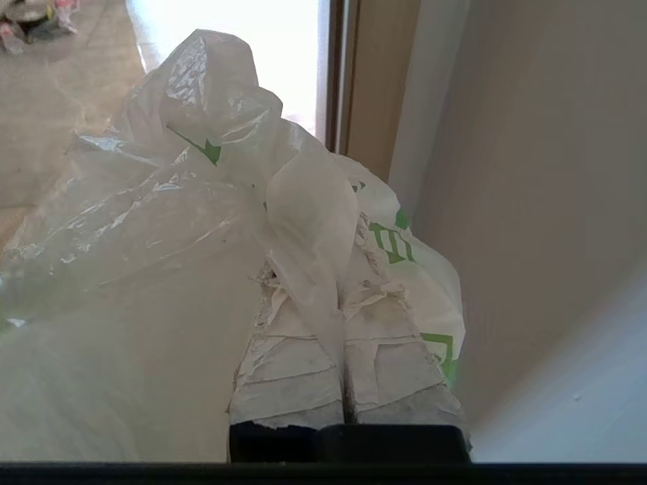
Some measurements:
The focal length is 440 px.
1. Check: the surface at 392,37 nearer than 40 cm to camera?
no
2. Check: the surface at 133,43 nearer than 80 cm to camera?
no
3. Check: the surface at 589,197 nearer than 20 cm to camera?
no
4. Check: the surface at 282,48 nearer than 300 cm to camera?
yes
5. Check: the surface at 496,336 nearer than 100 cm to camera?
yes
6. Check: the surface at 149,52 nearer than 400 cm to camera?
yes
